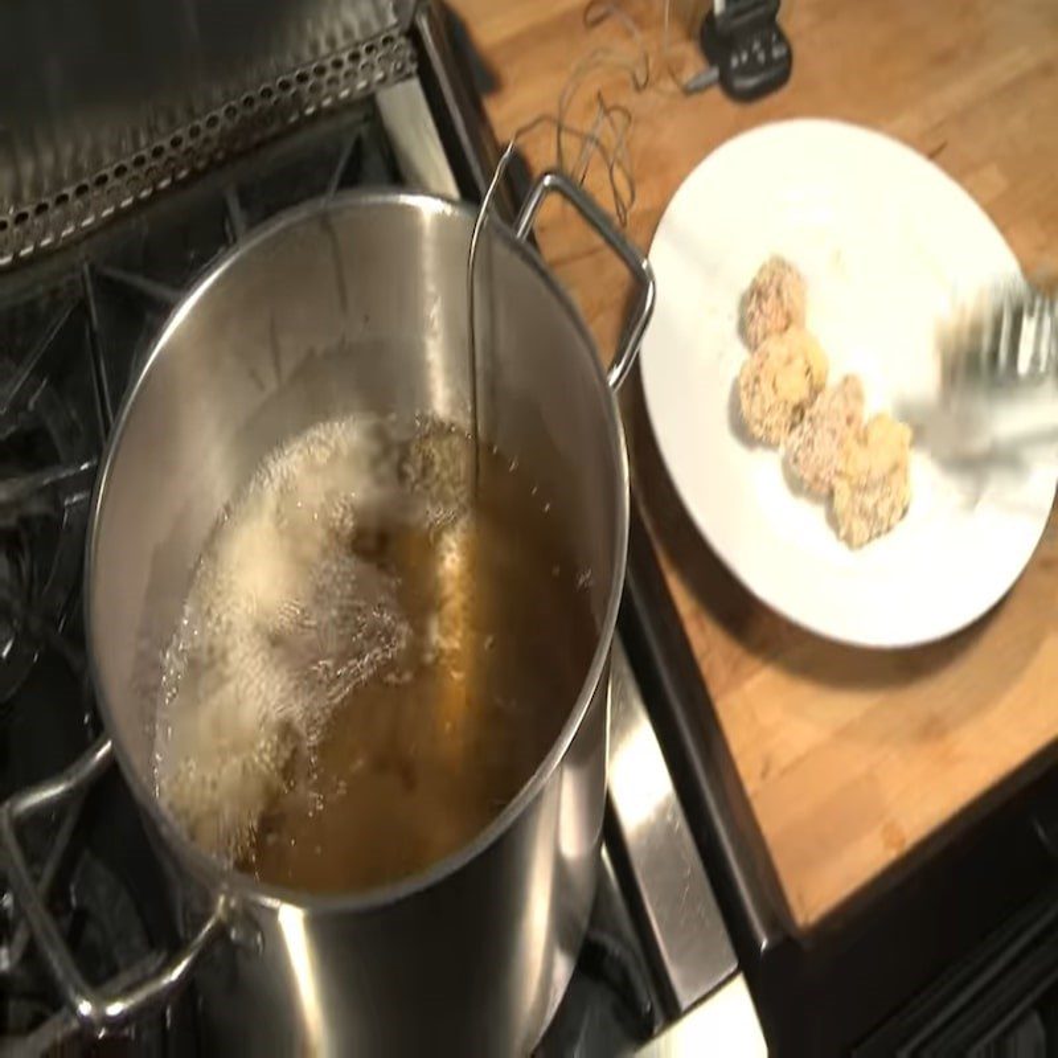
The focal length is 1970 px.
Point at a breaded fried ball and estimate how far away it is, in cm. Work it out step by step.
Location: (873, 480)
Edges: (854, 546), (890, 417)
Span in pixels = √((890 - 854)² + (546 - 417)²) = 134 px
True span ≈ 6.5 cm
Depth = focal length × true span / span in pixels = 1970 × 6.5 / 134 = 95.6 cm
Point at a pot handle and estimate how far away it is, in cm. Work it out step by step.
Location: (610, 241)
Edges: (549, 169), (642, 339)
Span in pixels = √((642 - 549)² + (339 - 169)²) = 194 px
True span ≈ 7.7 cm
Depth = focal length × true span / span in pixels = 1970 × 7.7 / 194 = 78.2 cm
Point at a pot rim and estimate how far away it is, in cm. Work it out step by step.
Location: (601, 650)
Edges: (325, 909), (405, 195)
Span in pixels = √((405 - 325)² + (909 - 195)²) = 718 px
True span ≈ 24.2 cm
Depth = focal length × true span / span in pixels = 1970 × 24.2 / 718 = 66.4 cm
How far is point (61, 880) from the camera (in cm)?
79.6
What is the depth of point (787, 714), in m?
0.928
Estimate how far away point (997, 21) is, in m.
1.073
